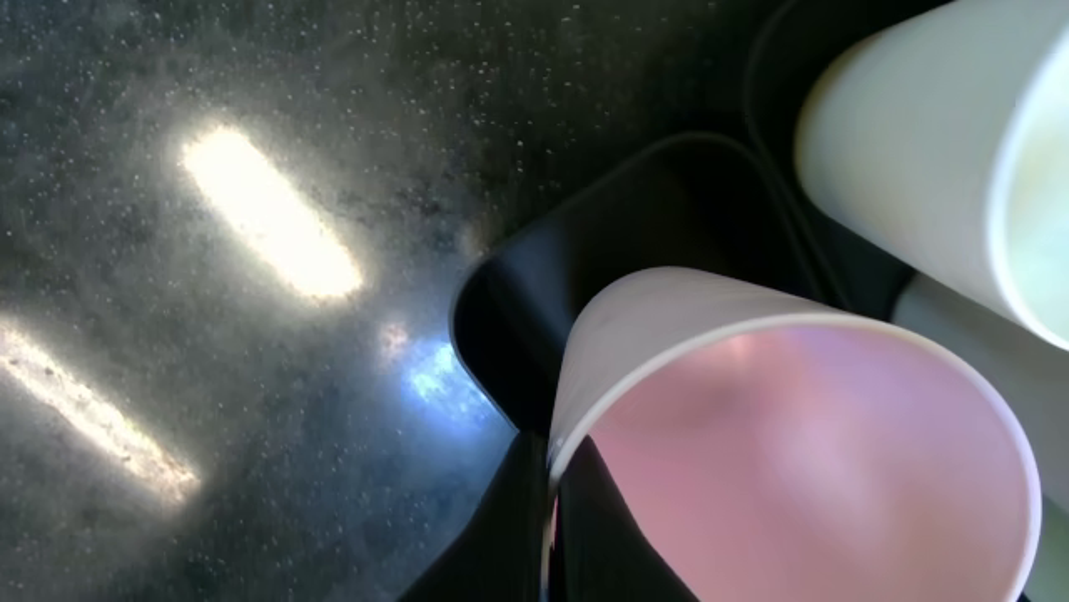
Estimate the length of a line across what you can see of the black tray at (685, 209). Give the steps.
Actual size ≈ 11.8 cm
Edge pixels: (460, 358), (781, 202)
Size in pixels = √((781 − 460)² + (358 − 202)²) = 357 px
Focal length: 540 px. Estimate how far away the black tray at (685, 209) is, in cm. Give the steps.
Depth = focal length × actual size ÷ size in pixels = 540 × 11.8 ÷ 357 = 17.8 cm
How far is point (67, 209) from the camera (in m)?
0.157
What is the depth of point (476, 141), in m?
0.165
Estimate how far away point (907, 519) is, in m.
0.115
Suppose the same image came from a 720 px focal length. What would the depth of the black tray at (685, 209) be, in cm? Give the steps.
Depth = focal length × actual size ÷ size in pixels = 720 × 11.8 ÷ 357 = 23.8 cm
